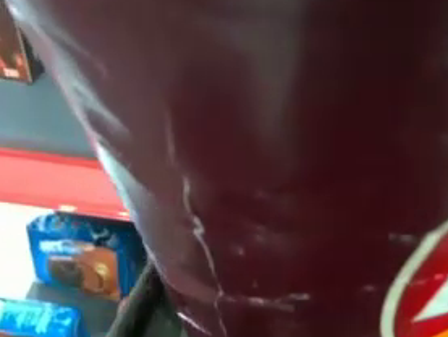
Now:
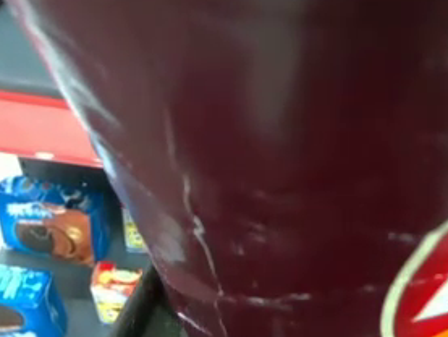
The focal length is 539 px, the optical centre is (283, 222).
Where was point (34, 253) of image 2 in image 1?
[64, 287]
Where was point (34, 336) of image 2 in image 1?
out of view
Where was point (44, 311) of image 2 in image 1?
out of view
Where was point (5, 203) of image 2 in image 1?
[38, 240]
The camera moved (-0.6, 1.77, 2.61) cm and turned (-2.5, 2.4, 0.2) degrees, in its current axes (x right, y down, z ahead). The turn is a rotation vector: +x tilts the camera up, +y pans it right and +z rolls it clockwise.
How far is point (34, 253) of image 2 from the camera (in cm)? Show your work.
Same point in image 1: (64, 287)
Lens distortion: small
Corrected for the turn = (64, 287) rotated by (2.5, -2.4, -0.2) degrees = (38, 265)
Shift in y = 265 - 253 = 12 px
Pixels from centre = 265 - 222 = 43 px
Depth = (focal length × move down - pixels from centre × move ahead) / shift = (539 × 1.77 - 43 × 2.61) / 12 = (954.03 - 112.23) / 12 = 841.8 / 12 = 70.1 cm
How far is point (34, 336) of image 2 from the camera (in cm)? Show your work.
Same point in image 1: out of view, so can't triangulate
Depth ≈ 62.1 cm
